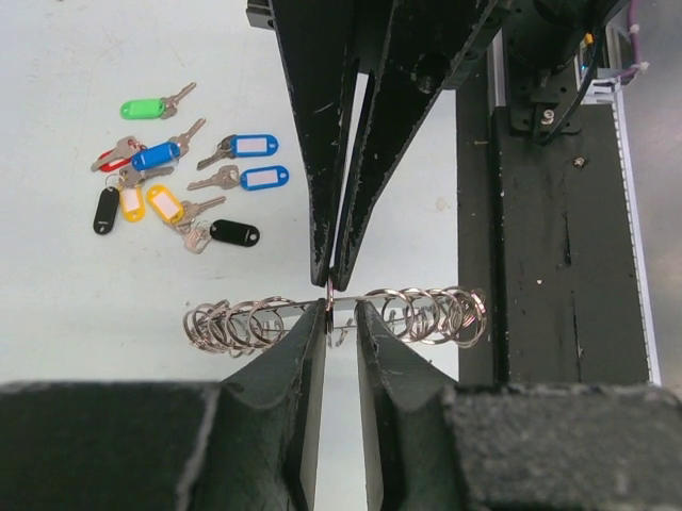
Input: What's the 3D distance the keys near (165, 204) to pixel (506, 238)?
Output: 32.7 cm
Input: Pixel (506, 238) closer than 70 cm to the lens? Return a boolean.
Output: true
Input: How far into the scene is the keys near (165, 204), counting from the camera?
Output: 40.3 cm
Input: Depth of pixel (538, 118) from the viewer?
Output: 40.8 cm
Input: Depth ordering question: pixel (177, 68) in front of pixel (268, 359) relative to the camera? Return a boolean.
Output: false
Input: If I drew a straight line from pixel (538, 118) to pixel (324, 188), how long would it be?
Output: 37.1 cm
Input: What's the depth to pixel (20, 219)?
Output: 40.8 cm
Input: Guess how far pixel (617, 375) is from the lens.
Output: 34.8 cm
